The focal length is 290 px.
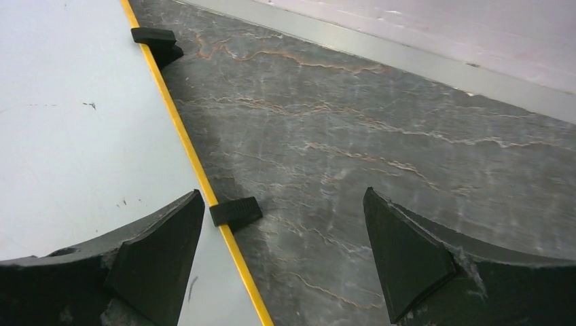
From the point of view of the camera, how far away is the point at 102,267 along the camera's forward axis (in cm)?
6.7

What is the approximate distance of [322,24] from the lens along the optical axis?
22.7cm

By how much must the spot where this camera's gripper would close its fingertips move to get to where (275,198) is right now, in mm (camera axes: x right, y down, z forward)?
(-6, 8, 59)

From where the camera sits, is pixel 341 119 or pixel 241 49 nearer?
pixel 341 119

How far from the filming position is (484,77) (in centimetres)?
19.4

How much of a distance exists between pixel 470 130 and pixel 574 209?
71mm

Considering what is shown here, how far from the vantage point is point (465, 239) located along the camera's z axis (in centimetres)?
8.4

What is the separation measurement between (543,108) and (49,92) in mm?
334

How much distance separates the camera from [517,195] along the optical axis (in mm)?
177

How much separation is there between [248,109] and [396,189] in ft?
0.40

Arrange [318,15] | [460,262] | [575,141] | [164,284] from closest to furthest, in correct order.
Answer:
[460,262]
[164,284]
[575,141]
[318,15]

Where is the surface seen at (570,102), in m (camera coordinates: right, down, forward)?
(0.175, -0.038, 0.180)

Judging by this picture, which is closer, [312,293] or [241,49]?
[312,293]

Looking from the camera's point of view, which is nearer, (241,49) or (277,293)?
(277,293)

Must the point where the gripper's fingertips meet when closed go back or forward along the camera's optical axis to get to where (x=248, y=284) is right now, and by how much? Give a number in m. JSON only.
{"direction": "forward", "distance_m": 0.033}

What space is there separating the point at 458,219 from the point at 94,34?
0.969 ft

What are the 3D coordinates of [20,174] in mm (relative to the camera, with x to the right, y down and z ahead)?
(-175, 7, 191)

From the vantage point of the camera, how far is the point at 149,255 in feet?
0.29

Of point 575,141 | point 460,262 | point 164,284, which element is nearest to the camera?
point 460,262

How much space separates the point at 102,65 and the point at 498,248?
261 mm

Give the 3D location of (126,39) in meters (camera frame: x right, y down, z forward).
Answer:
(-0.126, -0.098, 0.229)

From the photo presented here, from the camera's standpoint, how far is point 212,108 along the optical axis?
0.23 meters

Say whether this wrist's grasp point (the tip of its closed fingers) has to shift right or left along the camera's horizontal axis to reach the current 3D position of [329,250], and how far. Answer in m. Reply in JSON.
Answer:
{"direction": "right", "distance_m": 0.030}

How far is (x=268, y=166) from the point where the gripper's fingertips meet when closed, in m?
0.07

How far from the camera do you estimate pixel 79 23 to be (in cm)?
23.1

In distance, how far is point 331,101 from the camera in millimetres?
214

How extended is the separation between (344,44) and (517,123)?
0.416 feet
